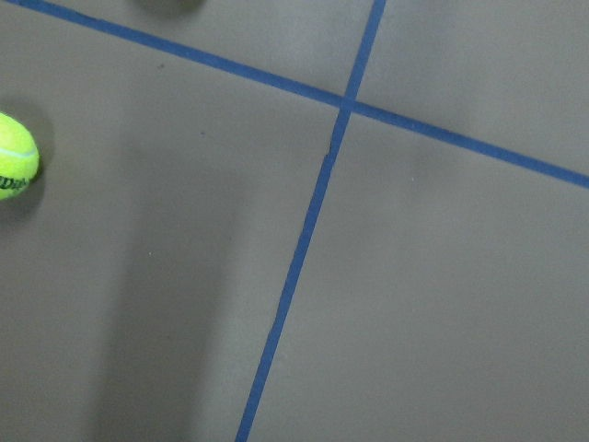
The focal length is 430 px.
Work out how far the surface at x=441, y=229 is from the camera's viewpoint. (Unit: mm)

about 368mm

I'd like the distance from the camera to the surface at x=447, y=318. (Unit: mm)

about 371mm

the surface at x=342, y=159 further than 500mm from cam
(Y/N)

N

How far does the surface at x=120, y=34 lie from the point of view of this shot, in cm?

about 35.7cm

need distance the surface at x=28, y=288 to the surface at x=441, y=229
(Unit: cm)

about 36.0cm

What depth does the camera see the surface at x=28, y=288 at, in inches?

about 14.4in

